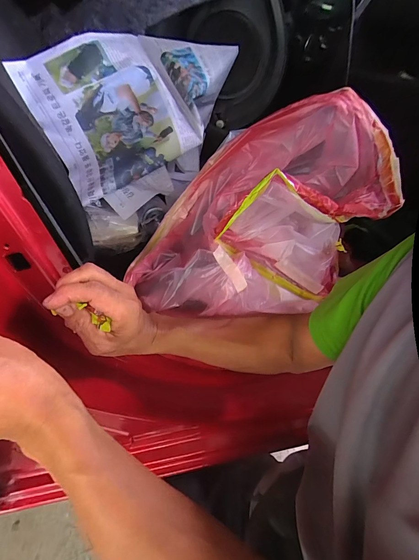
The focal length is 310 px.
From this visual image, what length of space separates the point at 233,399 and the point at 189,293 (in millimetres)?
264

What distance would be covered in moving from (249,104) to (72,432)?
75.7 cm

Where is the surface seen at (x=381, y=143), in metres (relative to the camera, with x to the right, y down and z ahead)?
(0.264, -0.210, 0.476)

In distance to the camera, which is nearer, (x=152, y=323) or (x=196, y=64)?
(x=152, y=323)

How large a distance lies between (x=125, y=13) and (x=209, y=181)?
16.42 inches

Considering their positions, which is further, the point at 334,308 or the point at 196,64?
the point at 196,64

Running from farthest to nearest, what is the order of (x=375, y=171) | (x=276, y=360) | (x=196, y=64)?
(x=196, y=64)
(x=375, y=171)
(x=276, y=360)

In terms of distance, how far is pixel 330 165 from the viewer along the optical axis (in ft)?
1.587

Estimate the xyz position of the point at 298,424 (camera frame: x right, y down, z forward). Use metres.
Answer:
(0.161, 0.260, 0.557)

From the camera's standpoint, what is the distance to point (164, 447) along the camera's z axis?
1.649ft

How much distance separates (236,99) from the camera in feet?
2.454

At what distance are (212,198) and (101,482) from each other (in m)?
0.443

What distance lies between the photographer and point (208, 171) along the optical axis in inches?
20.52

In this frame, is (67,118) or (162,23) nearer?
(67,118)

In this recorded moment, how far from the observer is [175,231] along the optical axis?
53.0 cm

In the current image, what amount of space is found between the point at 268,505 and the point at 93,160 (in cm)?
64.7

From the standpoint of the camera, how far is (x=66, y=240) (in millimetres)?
352

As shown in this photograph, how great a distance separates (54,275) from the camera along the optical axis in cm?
34.0

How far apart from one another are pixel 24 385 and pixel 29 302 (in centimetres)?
14.7

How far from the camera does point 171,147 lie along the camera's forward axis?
1.939ft

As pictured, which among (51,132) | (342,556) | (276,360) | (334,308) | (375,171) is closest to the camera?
(342,556)

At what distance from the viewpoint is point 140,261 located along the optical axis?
0.487 metres

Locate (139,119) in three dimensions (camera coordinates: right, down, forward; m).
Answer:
(-0.134, -0.309, 0.596)
